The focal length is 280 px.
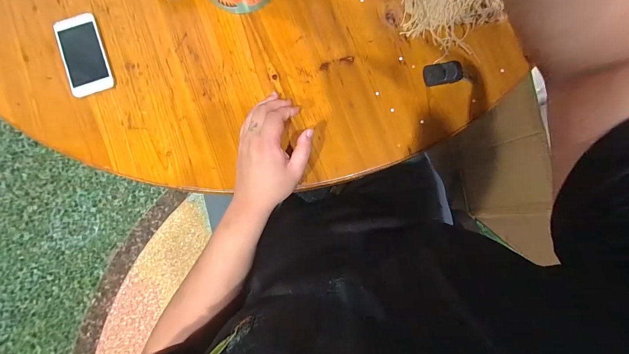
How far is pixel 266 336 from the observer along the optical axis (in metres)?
0.260

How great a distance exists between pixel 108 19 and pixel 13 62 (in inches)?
6.55

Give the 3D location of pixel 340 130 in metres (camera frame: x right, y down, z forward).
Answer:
(0.043, -0.077, 0.453)

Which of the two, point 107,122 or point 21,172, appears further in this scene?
point 21,172

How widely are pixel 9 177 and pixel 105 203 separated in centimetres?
41.7

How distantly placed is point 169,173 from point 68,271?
110.9 cm

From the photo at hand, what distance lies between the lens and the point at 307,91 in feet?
1.508

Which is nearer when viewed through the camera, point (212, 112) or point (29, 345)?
point (212, 112)

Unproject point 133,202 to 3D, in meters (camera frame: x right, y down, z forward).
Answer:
(-0.767, 0.108, 1.169)

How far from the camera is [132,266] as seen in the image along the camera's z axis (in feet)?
3.731

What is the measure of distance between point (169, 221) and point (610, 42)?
1.302 metres

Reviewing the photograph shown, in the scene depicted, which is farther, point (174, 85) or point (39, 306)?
point (39, 306)

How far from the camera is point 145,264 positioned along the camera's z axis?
1147mm

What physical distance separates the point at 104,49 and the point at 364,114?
43.9cm

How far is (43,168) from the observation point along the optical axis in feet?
3.894

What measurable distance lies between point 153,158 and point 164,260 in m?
0.898

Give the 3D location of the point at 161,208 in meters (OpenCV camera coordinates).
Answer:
(-0.645, 0.134, 1.169)

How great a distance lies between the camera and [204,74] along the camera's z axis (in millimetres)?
458

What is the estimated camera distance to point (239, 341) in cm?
26.4

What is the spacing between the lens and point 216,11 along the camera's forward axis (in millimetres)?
475

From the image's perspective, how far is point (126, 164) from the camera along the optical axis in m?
0.430
